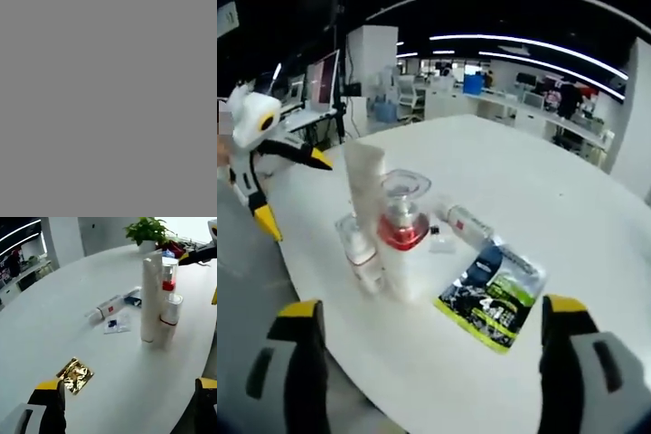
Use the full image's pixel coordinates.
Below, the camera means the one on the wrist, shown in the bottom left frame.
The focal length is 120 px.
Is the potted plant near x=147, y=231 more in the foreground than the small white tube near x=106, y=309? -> Nope.
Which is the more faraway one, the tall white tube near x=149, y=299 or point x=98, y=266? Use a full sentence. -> Of the tall white tube near x=149, y=299 and point x=98, y=266, the one with the larger depth is point x=98, y=266.
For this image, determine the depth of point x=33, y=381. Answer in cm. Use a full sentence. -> In camera coordinates, point x=33, y=381 has a depth of 22.7 centimetres.
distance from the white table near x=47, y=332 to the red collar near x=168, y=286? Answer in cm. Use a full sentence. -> The estimated distance from the red collar near x=168, y=286 to the white table near x=47, y=332 is 34.5 centimetres.
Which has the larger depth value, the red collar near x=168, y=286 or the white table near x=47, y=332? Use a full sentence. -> Of the pair the red collar near x=168, y=286 and the white table near x=47, y=332, the one farther out is the white table.
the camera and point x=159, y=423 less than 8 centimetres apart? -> Nope.
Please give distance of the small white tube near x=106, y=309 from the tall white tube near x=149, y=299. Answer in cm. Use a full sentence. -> distance from the small white tube near x=106, y=309 to the tall white tube near x=149, y=299 is roughly 18.9 centimetres
